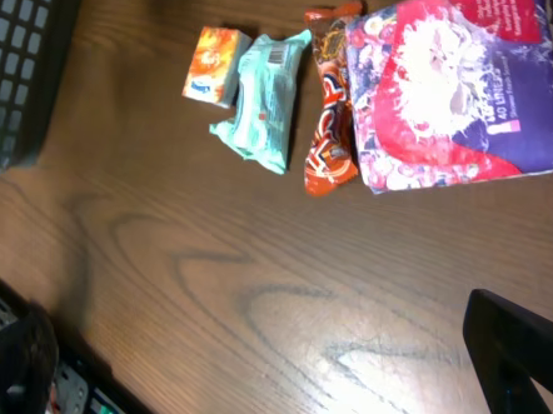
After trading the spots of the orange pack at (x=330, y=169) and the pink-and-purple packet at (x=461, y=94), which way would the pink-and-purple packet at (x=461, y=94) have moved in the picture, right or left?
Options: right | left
left
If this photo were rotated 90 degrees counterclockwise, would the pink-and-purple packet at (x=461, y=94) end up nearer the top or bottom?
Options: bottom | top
top
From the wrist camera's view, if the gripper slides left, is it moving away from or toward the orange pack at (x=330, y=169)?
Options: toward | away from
away from
